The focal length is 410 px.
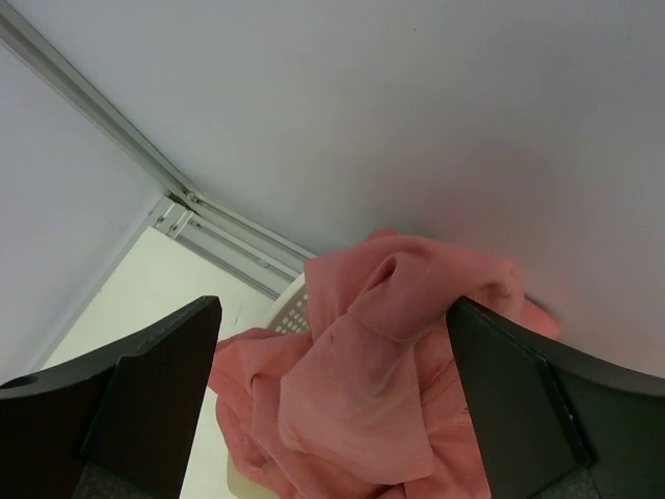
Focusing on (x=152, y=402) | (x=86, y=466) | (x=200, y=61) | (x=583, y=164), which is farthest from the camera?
(x=200, y=61)

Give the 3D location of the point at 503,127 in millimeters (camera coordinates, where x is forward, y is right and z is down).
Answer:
(182, 75, -57)

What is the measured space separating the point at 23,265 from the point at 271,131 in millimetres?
409

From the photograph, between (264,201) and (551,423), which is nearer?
(551,423)

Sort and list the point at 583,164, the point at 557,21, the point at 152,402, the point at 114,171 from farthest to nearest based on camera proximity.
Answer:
the point at 114,171, the point at 583,164, the point at 557,21, the point at 152,402

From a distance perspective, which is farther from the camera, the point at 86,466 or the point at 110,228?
the point at 110,228

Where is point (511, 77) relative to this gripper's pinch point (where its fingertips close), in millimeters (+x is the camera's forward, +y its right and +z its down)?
(8, 70, -88)

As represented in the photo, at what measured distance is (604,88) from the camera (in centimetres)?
14.2

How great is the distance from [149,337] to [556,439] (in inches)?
3.81

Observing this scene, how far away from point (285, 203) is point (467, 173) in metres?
0.26

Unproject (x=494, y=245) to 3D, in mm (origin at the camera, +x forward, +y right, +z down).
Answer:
(280, 108, -6)

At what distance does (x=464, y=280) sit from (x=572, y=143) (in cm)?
8.4

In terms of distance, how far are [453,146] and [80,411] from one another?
7.69 inches

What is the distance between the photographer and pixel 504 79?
0.525 ft

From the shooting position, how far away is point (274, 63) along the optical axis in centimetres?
23.1

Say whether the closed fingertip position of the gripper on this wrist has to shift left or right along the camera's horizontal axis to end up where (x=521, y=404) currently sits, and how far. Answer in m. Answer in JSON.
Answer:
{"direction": "right", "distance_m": 0.045}

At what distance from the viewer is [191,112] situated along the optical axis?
36.5 cm

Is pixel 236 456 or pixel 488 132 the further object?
pixel 236 456

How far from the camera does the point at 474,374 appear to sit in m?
0.13

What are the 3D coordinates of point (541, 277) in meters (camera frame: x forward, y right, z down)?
(0.282, 0.143, 0.016)

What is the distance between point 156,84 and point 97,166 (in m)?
0.24

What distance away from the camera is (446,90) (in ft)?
0.59

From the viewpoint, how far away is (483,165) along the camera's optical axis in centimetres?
21.3

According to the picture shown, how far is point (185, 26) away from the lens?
245mm

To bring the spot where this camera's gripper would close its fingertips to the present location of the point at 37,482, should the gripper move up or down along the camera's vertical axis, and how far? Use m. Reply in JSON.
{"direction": "down", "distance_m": 0.017}

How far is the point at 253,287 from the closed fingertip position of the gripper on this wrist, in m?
0.41

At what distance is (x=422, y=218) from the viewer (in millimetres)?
304
